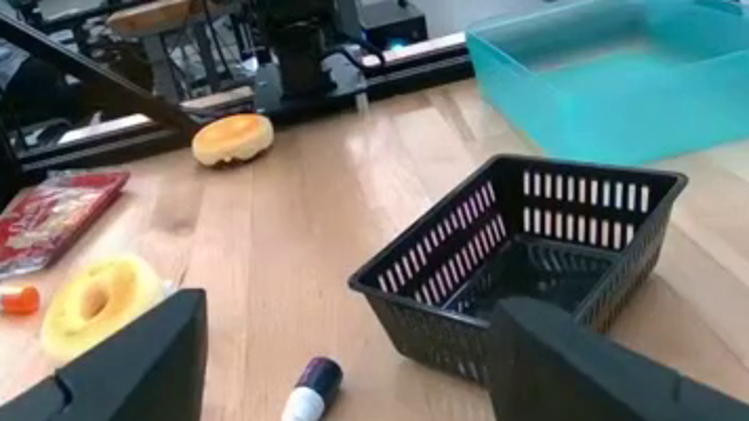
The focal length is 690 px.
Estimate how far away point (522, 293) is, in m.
0.38
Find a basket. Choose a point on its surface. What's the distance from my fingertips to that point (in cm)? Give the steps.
Where the fingertips would meet: at (353, 317), depth ≈ 10.9 cm
Basket: at (545, 230), depth ≈ 41.7 cm
Forward = object depth - fingertip depth = 41.7 - 10.9 = 30.8 cm
Right of the fingertips ≈ 14.8 cm
Down from the fingertips ≈ -0.1 cm
Total distance = √(forward² + right² + down²) = √(30.8² + 14.8² + (-0.1)²) = 34.2 cm
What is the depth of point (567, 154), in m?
0.48
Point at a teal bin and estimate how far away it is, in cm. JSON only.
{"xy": [680, 89], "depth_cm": 43.8}
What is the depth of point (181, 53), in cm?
205.9
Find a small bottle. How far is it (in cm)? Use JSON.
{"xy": [320, 382], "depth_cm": 33.9}
